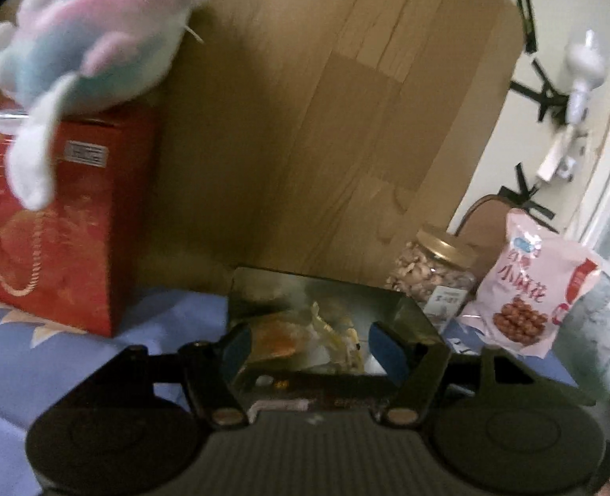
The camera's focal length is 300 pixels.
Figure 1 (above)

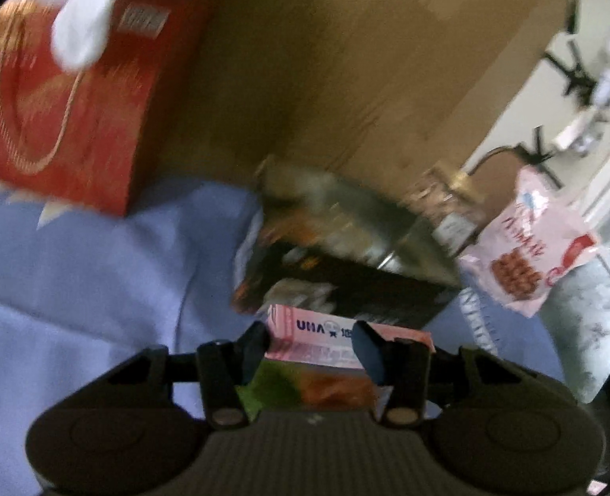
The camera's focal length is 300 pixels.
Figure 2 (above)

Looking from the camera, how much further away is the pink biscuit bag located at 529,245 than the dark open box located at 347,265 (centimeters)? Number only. 19.5
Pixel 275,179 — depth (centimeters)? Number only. 26.8
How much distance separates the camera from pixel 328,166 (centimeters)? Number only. 38.7
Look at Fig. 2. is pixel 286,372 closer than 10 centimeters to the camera No
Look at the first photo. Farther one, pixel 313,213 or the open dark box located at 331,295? pixel 313,213
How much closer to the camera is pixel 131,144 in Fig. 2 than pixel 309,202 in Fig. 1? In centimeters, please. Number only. 15.7
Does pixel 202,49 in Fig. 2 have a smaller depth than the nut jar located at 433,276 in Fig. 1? Yes
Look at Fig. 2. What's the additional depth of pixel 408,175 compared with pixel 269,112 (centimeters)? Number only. 9.5
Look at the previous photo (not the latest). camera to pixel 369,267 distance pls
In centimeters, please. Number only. 42.4
